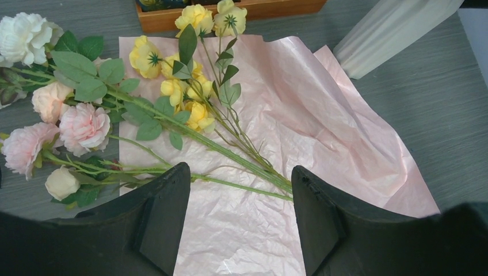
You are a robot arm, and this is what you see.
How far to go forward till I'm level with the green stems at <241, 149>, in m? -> 0.174 m
